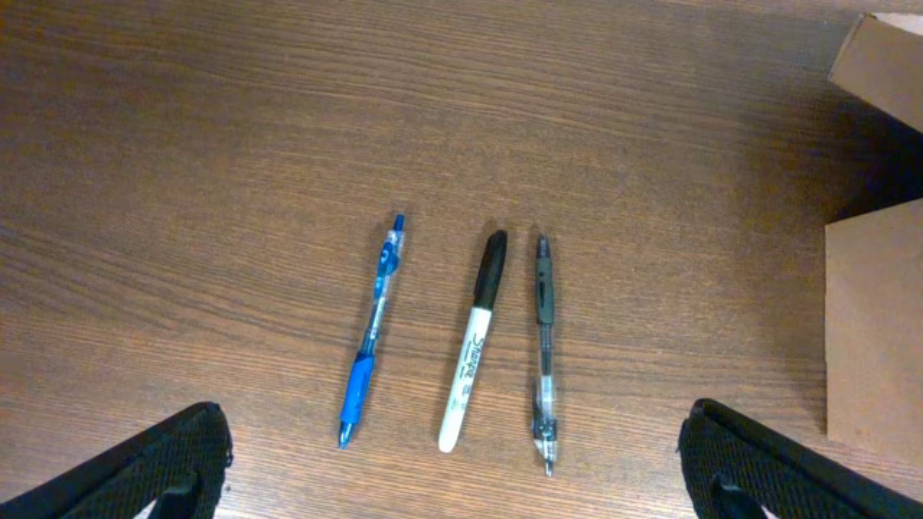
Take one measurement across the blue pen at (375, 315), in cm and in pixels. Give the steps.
Actual size ≈ 14.4 cm
Edge pixels: (342, 449), (400, 215)
Size in the image = √((400 − 342)² + (449 − 215)²) = 241 px
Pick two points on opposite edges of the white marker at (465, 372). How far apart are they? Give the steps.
Actual size ≈ 13.5 cm
Edge pixels: (446, 451), (500, 231)
Size in the image = √((500 − 446)² + (451 − 231)²) = 227 px
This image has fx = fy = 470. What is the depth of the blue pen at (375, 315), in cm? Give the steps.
Depth = focal length × actual size ÷ size in the image = 470 × 14.4 ÷ 241 = 28.1 cm
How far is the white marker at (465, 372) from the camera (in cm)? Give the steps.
Depth = focal length × actual size ÷ size in the image = 470 × 13.5 ÷ 227 = 28.0 cm
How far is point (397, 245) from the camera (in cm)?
29.0
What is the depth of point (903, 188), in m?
0.305
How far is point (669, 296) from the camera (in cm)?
29.4
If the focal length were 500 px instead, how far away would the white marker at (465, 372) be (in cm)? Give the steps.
Depth = focal length × actual size ÷ size in the image = 500 × 13.5 ÷ 227 = 29.7 cm
